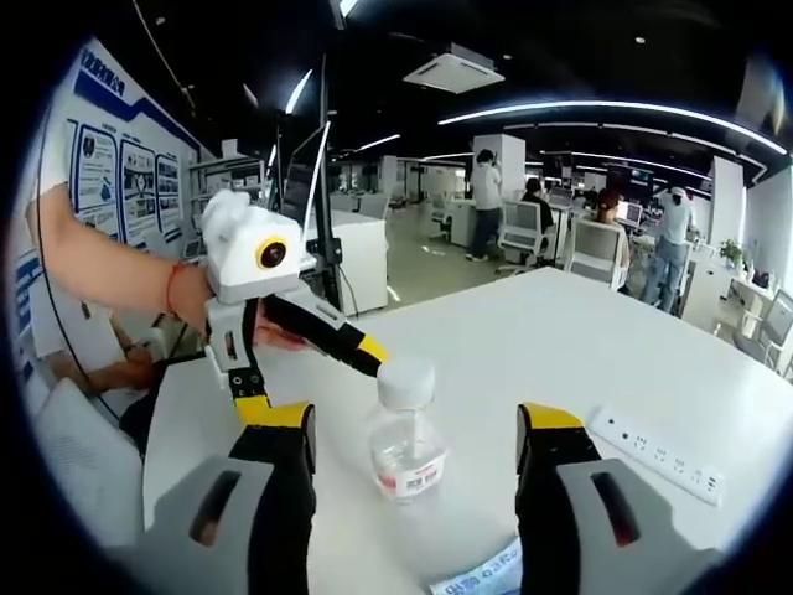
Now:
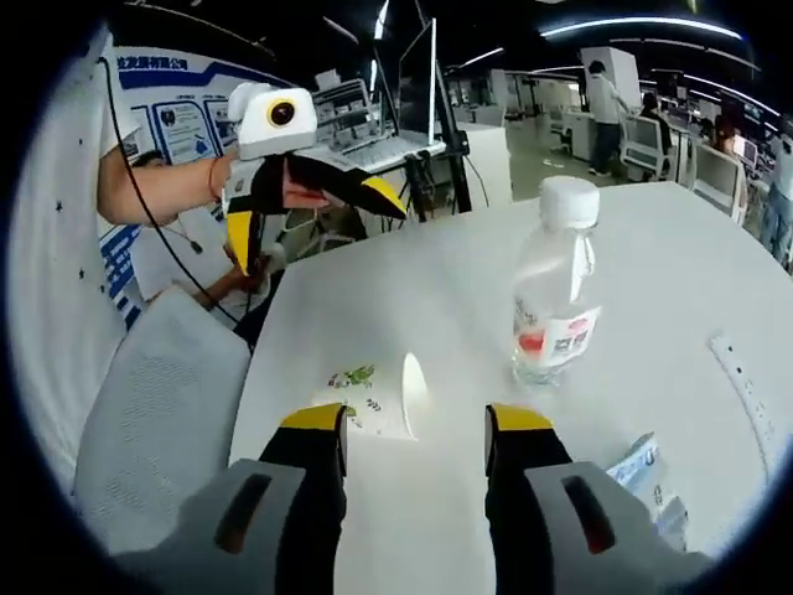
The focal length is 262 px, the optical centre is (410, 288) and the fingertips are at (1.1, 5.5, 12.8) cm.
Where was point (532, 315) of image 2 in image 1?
[382, 467]
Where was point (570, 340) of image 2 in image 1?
[421, 479]
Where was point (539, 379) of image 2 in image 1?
[402, 502]
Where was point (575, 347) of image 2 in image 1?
[428, 480]
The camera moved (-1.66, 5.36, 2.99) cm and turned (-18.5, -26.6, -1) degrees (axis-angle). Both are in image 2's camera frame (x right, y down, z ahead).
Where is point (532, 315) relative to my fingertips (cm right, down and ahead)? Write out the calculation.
Same point in image 1: (382, 467)
Lens distortion: too large to triangulate
Depth by eye: about 14.5 cm
Right of the camera: about 7.3 cm
Down from the camera: about 1.6 cm
Offset = (right, down, depth) - fingertips = (7.3, 1.6, 14.5) - (1.1, 5.5, 12.8) = (6.2, -3.9, 1.7) cm
Is that point where the fingertips would close? no
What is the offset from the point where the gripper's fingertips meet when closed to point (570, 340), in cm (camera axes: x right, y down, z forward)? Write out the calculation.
Same point in image 1: (421, 479)
Lens distortion: too large to triangulate
Depth by eye: about 13.5 cm
Right of the camera: about 9.7 cm
Down from the camera: about 3.1 cm
Offset = (right, down, depth) - fingertips = (9.7, 3.1, 13.5) - (1.1, 5.5, 12.8) = (8.6, -2.4, 0.7) cm
Is that point where the fingertips would close? no
